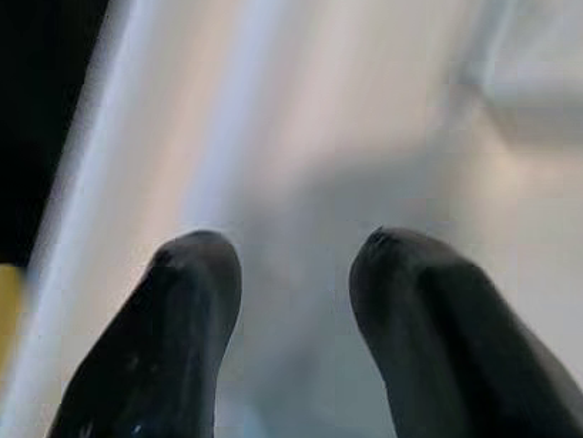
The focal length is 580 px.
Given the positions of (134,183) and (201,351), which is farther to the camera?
(134,183)

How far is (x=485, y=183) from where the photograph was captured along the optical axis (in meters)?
0.12

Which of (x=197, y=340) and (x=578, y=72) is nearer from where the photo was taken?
(x=197, y=340)

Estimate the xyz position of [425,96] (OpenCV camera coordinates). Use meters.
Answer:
(0.029, -0.026, 0.128)

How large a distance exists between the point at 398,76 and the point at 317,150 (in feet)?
0.08

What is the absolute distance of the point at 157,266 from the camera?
0.08m

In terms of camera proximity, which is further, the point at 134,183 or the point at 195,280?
the point at 134,183

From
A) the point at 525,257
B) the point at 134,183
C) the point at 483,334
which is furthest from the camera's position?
the point at 134,183

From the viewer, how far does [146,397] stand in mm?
61

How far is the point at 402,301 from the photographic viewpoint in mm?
82

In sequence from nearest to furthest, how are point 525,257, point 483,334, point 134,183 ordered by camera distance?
point 483,334 < point 525,257 < point 134,183

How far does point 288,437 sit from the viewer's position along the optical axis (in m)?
0.11

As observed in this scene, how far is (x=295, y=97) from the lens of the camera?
0.14 meters

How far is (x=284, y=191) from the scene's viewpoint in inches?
5.45

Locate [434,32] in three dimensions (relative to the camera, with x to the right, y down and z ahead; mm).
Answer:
(32, -42, 133)

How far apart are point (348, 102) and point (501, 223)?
0.152ft

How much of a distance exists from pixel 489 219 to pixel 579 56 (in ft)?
0.11

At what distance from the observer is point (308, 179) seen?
0.14m

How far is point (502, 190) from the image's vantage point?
113 millimetres

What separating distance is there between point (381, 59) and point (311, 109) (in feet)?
0.07

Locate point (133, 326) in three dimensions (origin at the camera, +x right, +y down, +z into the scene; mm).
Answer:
(-19, 13, 70)

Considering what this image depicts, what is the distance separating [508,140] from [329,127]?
40mm
